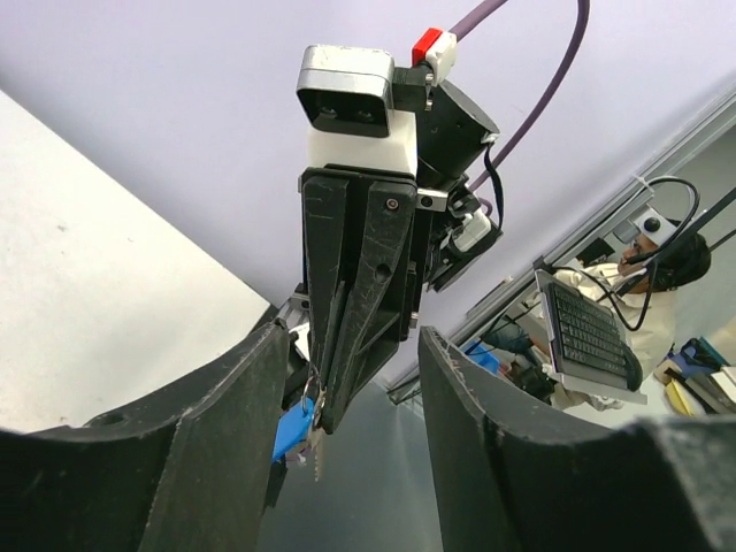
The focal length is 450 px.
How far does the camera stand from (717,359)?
96.47 inches

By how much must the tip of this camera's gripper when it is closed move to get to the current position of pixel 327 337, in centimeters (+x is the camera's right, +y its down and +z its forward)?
(-1.4, 1.0, 7.1)

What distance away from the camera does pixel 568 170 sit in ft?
2.398

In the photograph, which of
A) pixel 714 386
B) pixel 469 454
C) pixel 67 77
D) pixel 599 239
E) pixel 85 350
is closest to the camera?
pixel 469 454

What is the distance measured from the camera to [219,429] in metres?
0.082

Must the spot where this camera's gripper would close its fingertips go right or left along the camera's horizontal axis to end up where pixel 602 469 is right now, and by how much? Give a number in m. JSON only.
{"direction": "right", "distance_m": 0.024}

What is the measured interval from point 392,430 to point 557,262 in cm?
43.0

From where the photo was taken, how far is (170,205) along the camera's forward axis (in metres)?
0.874

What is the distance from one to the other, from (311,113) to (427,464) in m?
0.792

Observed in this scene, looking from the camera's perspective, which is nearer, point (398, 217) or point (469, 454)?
point (469, 454)

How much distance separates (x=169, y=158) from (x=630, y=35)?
780mm

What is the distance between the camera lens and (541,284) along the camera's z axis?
72.9 cm

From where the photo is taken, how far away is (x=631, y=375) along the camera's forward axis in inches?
35.40

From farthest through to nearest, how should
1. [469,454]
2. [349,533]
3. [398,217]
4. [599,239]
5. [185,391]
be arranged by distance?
[599,239]
[349,533]
[398,217]
[185,391]
[469,454]

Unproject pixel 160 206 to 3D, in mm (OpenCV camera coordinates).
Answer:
(-400, -146, 878)

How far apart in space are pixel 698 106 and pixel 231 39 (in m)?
0.731

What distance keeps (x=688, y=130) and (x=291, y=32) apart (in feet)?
2.050

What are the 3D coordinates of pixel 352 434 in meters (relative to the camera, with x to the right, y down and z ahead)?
(-0.023, 0.264, 0.781)

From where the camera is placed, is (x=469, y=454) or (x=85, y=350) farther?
(x=85, y=350)

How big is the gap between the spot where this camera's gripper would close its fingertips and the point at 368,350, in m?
0.107

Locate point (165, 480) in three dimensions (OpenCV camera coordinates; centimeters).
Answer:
(-2.7, 2.7, 6.1)

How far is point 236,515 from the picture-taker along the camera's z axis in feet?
0.303

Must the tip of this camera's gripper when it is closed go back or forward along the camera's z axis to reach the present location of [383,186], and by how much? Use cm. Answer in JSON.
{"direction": "forward", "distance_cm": 7.2}

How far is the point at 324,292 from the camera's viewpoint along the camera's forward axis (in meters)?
0.226

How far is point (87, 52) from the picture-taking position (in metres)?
0.779

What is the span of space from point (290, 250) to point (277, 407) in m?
0.757

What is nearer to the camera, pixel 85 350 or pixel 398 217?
pixel 398 217
